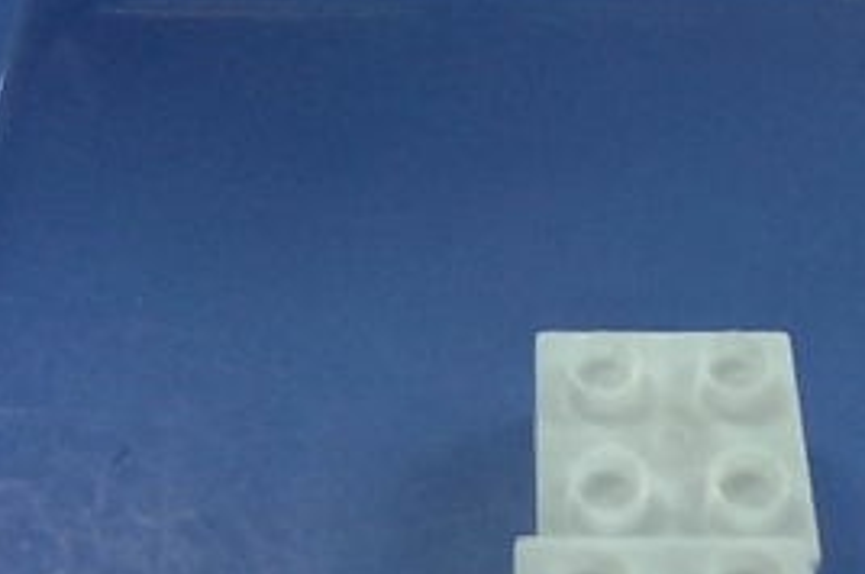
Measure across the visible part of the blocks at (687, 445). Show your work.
True size ≈ 3.2 cm
Edge pixels: (537, 445), (805, 445)
Size in the image = 805 − 537 = 268 px
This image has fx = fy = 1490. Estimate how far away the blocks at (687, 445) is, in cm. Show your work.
Distance from the camera = focal length × true size ÷ size in the image = 1490 × 3.2 ÷ 268 = 17.8 cm
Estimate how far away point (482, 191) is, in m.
0.23
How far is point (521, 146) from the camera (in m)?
0.23
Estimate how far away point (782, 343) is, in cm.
18.6
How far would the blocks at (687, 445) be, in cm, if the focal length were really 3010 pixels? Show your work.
Distance from the camera = focal length × true size ÷ size in the image = 3010 × 3.2 ÷ 268 = 35.9 cm
